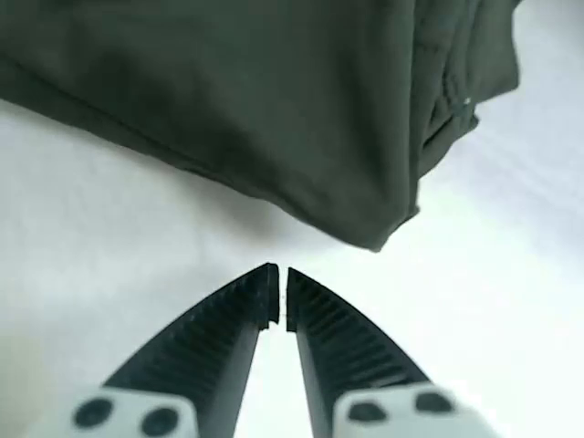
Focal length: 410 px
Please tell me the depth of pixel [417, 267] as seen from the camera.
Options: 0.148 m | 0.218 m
0.148 m
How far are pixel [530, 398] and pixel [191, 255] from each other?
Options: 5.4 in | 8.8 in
5.4 in
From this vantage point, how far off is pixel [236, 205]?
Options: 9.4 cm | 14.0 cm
14.0 cm
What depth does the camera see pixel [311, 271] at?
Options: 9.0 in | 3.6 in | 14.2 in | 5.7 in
5.7 in
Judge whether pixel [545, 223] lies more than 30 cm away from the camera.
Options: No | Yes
No
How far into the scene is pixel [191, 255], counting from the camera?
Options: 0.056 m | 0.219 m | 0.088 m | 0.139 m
0.139 m
